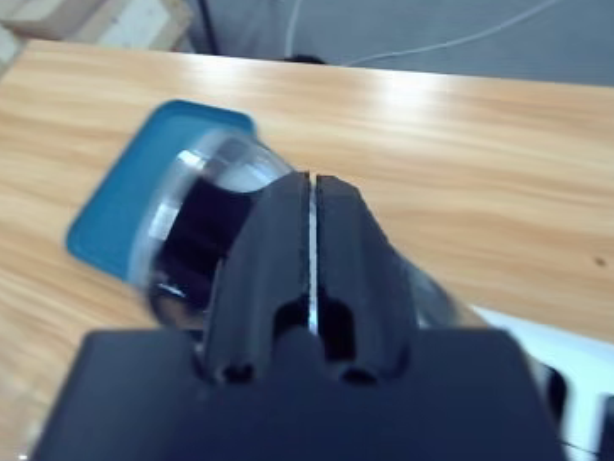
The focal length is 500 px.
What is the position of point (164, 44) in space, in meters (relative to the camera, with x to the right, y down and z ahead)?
(-0.423, -0.555, 1.470)

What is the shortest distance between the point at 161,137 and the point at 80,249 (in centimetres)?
16.8

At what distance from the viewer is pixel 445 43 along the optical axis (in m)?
1.61

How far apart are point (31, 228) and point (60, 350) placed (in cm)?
18.6

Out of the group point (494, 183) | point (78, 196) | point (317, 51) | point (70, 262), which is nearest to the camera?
point (494, 183)

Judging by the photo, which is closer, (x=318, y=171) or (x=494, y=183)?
(x=494, y=183)

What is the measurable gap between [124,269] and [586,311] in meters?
0.44

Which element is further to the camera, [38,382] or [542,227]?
[38,382]

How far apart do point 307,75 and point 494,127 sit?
0.772 feet

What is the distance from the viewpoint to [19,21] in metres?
1.21

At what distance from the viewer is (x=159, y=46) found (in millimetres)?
1454

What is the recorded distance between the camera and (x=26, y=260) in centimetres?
60.0

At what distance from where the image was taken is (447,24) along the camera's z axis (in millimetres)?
1650

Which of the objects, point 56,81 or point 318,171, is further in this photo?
point 56,81

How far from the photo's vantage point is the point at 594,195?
1.428 ft

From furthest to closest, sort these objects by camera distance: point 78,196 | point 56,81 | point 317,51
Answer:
point 317,51 → point 56,81 → point 78,196

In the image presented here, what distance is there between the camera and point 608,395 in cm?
17.2

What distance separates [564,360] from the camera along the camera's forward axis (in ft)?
0.61

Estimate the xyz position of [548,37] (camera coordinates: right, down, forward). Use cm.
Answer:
(72.7, -58.0, 150.0)

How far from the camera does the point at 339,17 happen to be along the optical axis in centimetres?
183.5

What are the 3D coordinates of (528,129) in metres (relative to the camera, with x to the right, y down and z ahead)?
(0.214, -0.098, 0.486)

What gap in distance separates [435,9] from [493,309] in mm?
1561

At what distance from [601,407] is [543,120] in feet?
1.24
